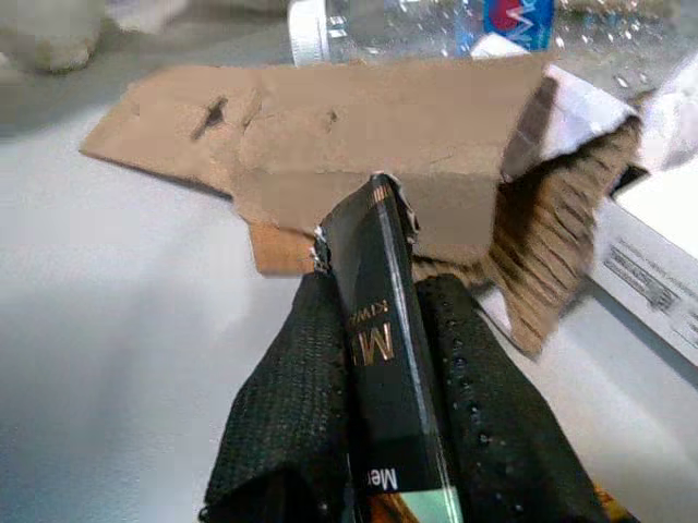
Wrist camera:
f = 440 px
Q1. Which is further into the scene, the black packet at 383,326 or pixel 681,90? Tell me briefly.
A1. Farther: pixel 681,90

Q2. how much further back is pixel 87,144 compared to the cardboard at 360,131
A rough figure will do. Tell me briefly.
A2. 6 cm, approximately.

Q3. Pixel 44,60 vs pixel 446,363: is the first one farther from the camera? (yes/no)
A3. Yes

